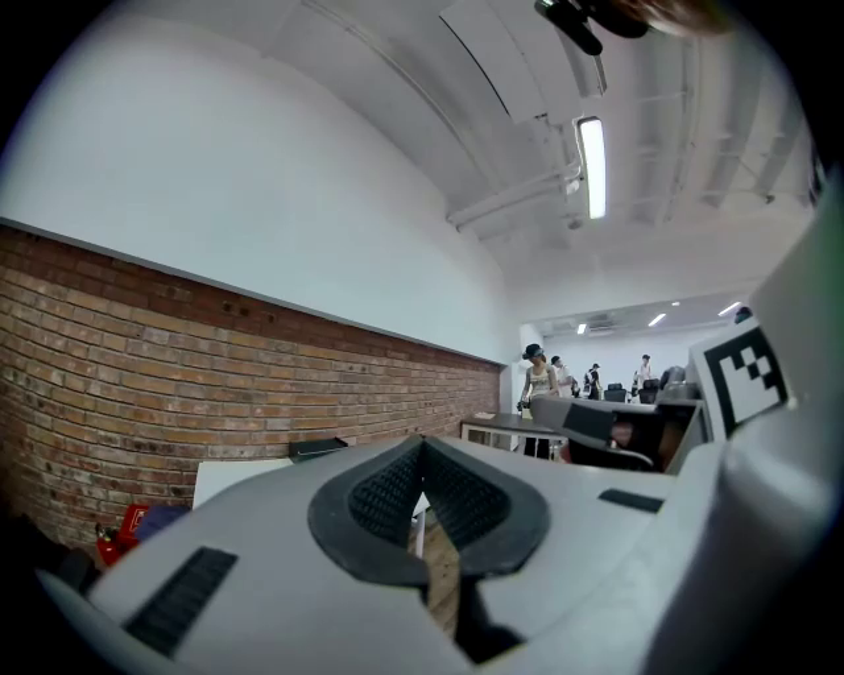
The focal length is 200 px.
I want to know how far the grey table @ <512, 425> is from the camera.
~1.81 m.
